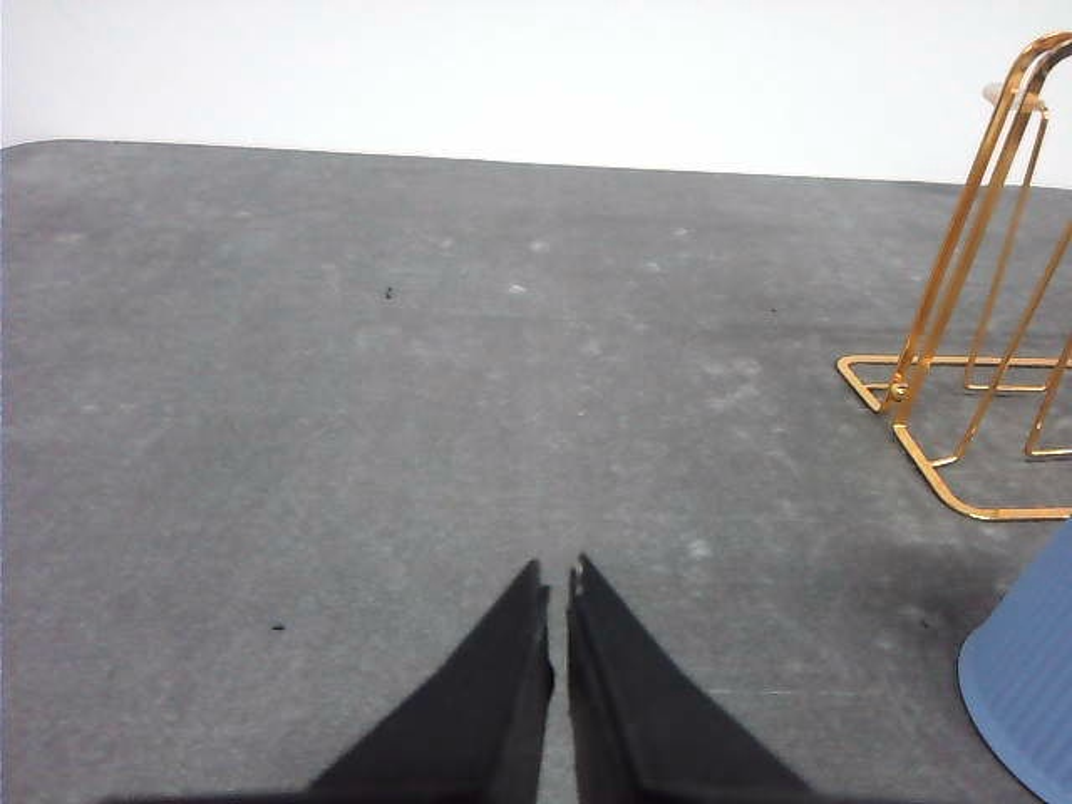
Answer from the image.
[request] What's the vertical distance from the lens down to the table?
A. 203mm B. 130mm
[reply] A. 203mm
